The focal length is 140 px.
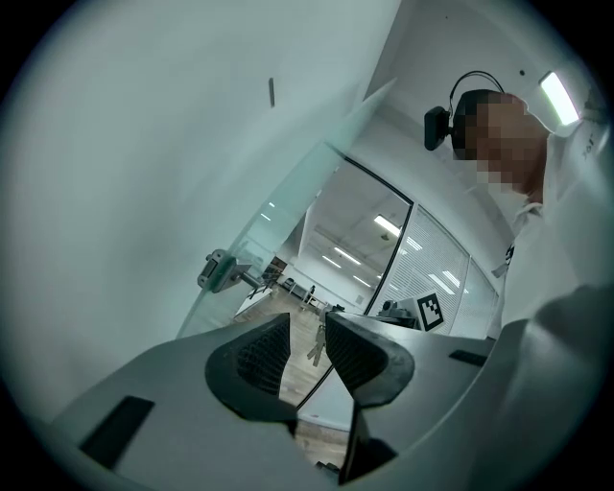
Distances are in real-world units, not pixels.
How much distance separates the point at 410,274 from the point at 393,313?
1.27 m

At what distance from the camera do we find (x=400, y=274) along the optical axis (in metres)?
1.17

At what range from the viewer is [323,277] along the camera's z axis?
525.3cm

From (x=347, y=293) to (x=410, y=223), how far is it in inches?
177.75

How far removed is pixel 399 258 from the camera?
3.821 ft

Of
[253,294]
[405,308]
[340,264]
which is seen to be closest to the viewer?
[405,308]

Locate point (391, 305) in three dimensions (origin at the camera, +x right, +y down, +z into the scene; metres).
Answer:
(0.162, 0.116, 0.241)

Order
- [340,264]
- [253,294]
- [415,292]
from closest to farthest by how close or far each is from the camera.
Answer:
[415,292], [253,294], [340,264]

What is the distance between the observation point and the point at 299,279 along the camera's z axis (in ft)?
16.94

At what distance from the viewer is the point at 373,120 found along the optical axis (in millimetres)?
1430

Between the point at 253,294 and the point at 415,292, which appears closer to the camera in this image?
the point at 415,292

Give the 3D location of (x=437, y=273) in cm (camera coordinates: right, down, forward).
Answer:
(140.4, 31.1, 122.3)

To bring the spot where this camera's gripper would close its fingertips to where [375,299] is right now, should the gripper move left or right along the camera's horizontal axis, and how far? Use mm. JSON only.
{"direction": "right", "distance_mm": 555}

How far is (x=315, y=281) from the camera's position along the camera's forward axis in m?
5.20

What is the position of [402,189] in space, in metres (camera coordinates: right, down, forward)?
(0.992, -0.576, 1.289)

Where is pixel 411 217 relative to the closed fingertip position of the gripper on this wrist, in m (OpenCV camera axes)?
(1.040, -0.331, 1.150)

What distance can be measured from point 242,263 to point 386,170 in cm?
161.7

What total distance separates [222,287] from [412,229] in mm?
1585

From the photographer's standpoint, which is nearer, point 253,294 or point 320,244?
point 253,294

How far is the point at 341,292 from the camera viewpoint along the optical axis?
17.081ft

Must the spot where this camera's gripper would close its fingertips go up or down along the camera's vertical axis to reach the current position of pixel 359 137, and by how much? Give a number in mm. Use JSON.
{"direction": "up", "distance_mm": 1246}

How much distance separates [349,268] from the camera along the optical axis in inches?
212.34

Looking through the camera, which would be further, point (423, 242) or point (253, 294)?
point (253, 294)

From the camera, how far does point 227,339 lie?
0.06m

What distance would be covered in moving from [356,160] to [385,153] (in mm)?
416

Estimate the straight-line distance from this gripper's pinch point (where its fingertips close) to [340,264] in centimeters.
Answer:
546.0

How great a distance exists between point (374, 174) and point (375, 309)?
1.26m
